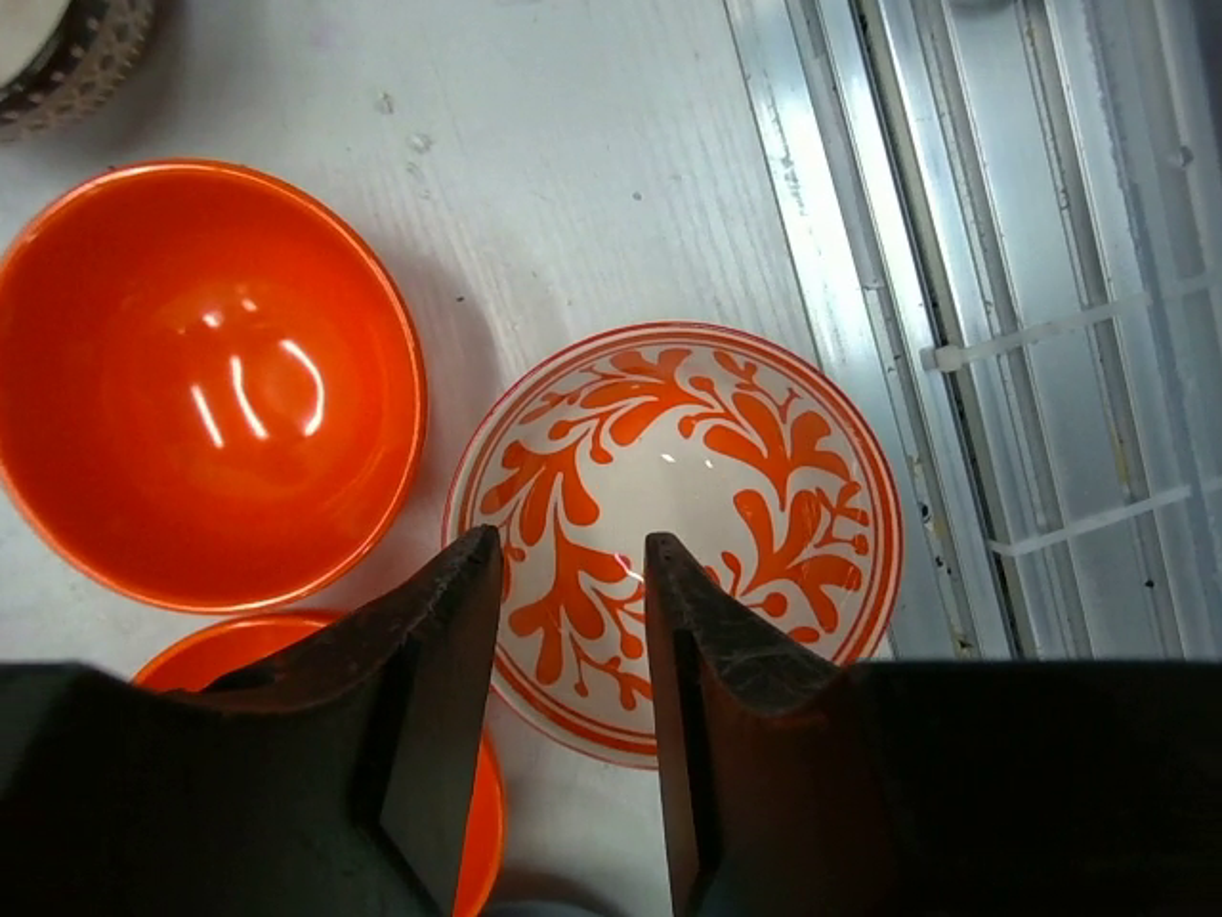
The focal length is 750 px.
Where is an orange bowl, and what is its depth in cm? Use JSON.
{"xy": [214, 402], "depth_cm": 21.6}
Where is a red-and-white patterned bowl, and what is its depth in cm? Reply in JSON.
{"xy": [694, 430], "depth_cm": 22.6}
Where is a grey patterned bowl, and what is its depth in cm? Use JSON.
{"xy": [69, 52], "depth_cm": 17.4}
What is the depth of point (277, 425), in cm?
21.8
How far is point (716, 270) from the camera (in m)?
0.234
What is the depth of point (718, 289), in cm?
23.5
